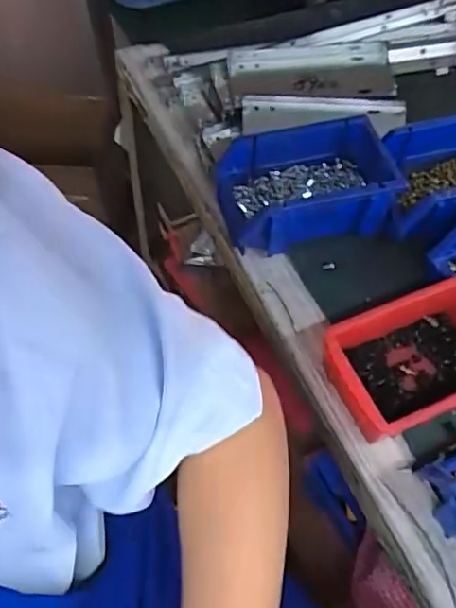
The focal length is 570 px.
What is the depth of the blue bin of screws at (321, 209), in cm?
55.8
